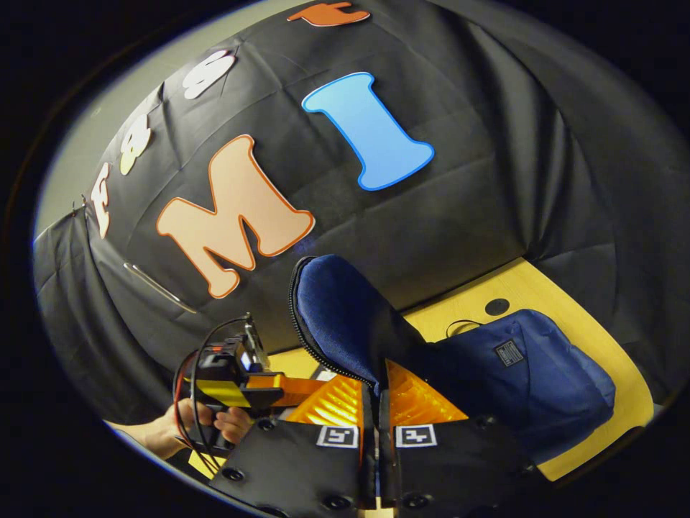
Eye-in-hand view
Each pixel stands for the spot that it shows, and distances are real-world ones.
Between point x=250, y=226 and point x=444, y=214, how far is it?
Approximately 0.392 meters.

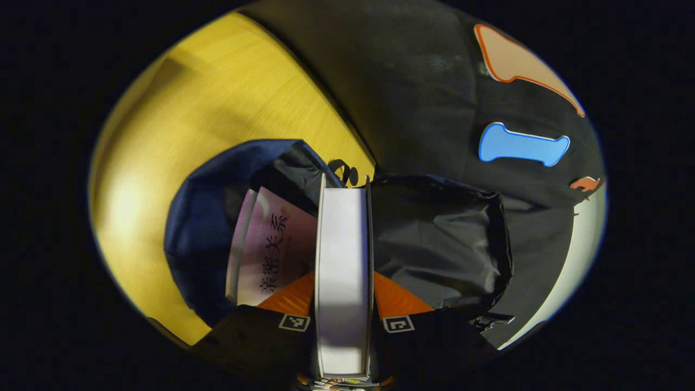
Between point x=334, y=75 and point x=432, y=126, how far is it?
Approximately 0.216 meters.

